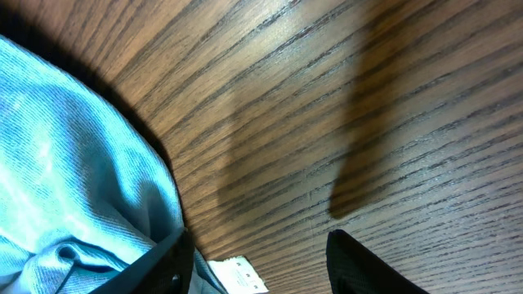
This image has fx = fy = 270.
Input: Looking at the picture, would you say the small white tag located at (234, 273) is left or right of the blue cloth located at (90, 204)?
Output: right
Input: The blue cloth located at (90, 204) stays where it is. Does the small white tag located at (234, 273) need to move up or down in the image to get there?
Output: up
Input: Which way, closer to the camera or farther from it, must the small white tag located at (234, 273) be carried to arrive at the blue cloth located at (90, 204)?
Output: closer
